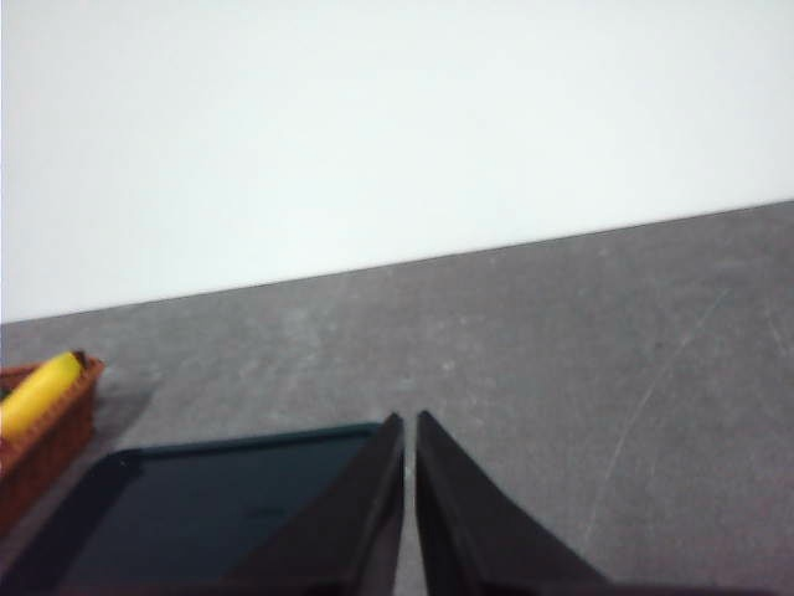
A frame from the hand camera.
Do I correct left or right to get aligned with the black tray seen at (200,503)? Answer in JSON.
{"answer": "left"}
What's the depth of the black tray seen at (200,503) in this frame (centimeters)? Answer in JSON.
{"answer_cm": 42.2}
